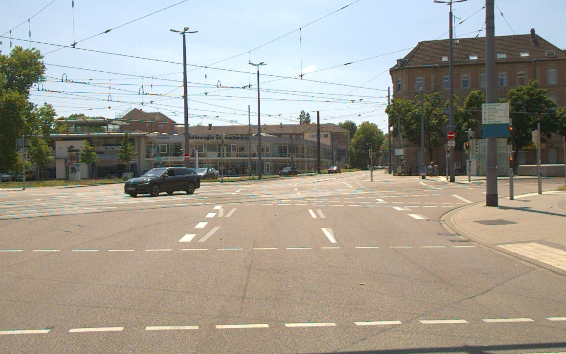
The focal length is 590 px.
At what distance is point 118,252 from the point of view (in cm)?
1107

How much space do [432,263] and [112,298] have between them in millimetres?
5409

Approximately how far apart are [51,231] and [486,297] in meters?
10.9

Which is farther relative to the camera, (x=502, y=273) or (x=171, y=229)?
(x=171, y=229)

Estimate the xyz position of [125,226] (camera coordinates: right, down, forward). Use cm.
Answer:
(-426, 128, 1591)

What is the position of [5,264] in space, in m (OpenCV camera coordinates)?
(-4.52, 1.36, 9.56)

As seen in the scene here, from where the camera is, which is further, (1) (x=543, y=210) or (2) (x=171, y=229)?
(1) (x=543, y=210)

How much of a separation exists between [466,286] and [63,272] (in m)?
5.83

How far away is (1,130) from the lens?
249 ft

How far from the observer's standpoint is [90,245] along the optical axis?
1210 centimetres

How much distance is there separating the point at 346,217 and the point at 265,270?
9.78 meters

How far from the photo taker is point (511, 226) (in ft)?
50.6

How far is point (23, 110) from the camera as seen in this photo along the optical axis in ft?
235

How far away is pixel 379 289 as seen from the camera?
780 cm

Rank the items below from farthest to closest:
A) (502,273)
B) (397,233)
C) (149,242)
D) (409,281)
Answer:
1. (397,233)
2. (149,242)
3. (502,273)
4. (409,281)

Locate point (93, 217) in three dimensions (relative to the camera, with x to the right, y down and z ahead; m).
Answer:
(-5.88, 1.19, 18.34)

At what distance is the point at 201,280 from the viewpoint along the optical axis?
8.20 metres

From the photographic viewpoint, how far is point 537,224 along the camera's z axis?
51.7 feet

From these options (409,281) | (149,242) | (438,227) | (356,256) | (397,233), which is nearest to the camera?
(409,281)

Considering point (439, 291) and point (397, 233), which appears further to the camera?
point (397, 233)

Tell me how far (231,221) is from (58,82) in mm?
14229

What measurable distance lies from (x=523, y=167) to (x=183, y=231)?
210 feet

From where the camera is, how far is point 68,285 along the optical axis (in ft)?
25.9
